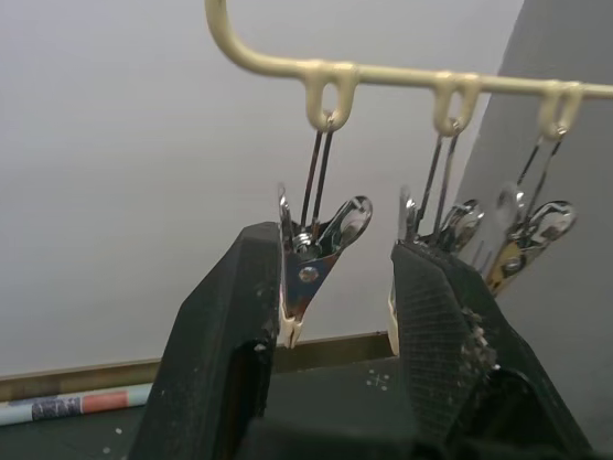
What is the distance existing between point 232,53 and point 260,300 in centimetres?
14.3

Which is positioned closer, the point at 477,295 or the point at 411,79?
the point at 477,295

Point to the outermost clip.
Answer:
[312,261]

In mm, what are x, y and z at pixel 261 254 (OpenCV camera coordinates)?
(-8, 4, 79)

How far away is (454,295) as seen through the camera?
73 millimetres

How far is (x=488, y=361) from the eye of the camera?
0.064 metres

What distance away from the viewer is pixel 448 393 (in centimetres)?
7.0

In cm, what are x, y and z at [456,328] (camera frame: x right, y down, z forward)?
(2.4, 1.6, 7.0)

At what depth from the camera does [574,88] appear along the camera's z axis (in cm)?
21.9

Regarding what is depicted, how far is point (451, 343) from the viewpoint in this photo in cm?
7.1

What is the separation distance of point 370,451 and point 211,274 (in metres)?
0.042

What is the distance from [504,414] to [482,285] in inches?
0.84

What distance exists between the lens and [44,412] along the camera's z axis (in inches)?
34.76

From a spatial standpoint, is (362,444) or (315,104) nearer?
(362,444)

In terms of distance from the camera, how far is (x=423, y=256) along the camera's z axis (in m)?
0.089

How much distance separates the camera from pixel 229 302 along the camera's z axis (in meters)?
0.068

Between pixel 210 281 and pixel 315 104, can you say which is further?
pixel 315 104

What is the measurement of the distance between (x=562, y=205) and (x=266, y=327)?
0.701 ft
